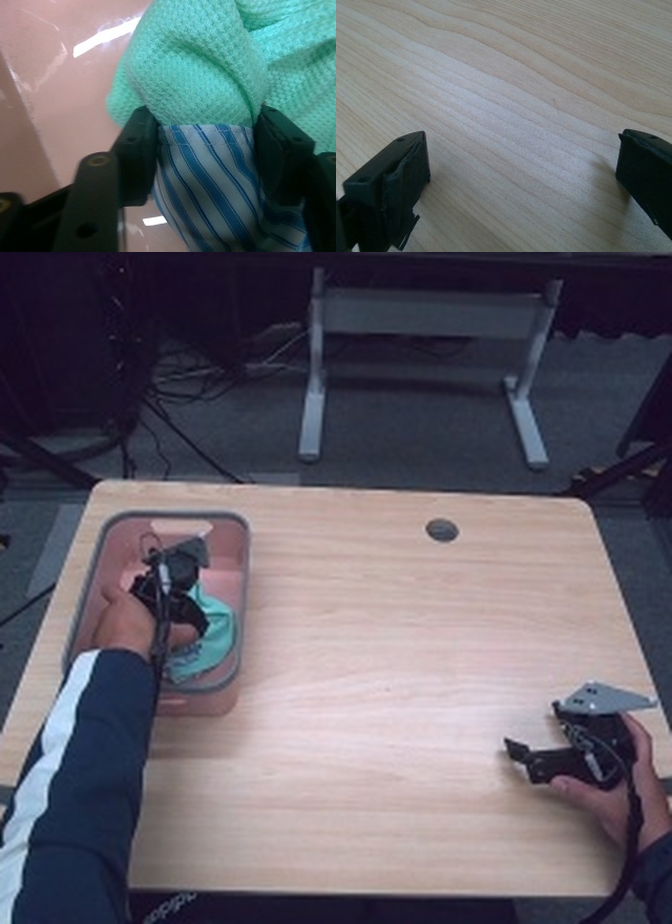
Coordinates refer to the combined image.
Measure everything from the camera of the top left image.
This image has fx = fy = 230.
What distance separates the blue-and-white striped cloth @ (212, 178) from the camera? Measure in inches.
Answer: 3.3
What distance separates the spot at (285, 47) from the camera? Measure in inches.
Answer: 3.3
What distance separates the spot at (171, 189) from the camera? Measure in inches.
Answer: 3.6
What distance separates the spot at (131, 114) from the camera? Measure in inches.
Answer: 3.8
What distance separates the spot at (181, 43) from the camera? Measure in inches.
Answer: 3.2
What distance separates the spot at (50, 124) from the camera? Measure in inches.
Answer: 5.4
